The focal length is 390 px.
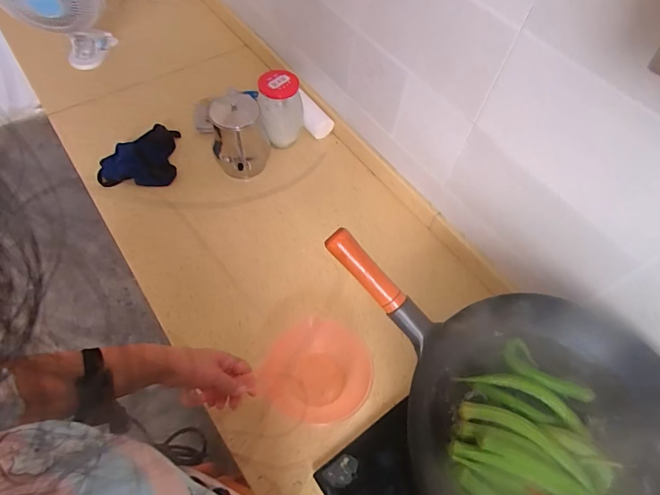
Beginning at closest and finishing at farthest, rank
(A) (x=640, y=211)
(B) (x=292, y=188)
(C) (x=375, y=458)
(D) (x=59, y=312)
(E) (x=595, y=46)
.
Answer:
(E) (x=595, y=46)
(A) (x=640, y=211)
(C) (x=375, y=458)
(B) (x=292, y=188)
(D) (x=59, y=312)

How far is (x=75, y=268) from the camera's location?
1.61m

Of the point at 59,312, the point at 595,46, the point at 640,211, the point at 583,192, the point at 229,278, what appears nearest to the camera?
the point at 595,46

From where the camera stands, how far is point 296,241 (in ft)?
2.70

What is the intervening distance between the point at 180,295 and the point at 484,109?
626mm

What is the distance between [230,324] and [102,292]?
1.17 metres

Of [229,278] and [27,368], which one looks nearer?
[27,368]

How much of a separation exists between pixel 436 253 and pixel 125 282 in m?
1.34

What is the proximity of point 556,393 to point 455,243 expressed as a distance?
13.31 inches

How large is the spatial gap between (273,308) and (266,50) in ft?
3.06

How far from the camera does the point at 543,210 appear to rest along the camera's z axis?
1.996ft

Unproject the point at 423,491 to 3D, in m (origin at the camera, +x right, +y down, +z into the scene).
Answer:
(0.102, 0.266, 0.430)

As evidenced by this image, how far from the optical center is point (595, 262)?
1.874 ft

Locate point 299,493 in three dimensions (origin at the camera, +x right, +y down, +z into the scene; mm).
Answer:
(-46, 368, 589)

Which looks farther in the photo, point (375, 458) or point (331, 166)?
point (331, 166)

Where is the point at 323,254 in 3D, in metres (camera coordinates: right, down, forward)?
(-0.014, 0.014, 0.806)

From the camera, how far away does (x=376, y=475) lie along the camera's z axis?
59.9 cm

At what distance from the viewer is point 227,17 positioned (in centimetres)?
122.5

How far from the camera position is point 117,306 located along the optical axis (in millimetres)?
1616

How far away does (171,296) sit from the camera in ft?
2.47

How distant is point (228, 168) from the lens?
0.92 m

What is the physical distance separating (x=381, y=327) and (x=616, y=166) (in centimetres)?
43.6

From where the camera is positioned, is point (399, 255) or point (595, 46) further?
point (399, 255)
